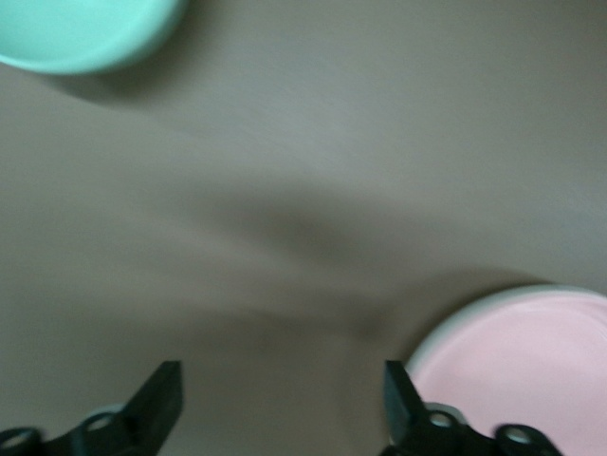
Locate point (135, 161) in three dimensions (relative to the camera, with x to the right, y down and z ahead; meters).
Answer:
(-0.112, -0.046, 0.238)

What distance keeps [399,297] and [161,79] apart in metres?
0.213

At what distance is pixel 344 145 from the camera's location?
238 mm

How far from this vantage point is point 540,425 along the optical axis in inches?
10.60

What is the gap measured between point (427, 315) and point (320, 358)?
8.3 cm

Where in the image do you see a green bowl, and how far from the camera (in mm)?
(76, 34), 209 mm

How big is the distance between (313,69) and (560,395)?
28.7 centimetres

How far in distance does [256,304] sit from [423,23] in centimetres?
21.2

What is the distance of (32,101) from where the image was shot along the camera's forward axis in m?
0.230

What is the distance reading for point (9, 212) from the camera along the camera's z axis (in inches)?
9.59

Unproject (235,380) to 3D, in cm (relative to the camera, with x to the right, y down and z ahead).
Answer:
(-5.2, 10.9, 26.9)

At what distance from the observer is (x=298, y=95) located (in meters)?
0.232

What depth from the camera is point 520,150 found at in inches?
9.46

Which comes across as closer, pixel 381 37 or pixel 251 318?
pixel 381 37

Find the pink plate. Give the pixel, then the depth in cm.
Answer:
(530, 371), 26.1 cm

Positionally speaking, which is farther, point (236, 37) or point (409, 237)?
point (409, 237)

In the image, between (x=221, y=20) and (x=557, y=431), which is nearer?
(x=221, y=20)

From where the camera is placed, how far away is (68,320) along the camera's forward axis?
259 millimetres

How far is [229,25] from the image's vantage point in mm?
222
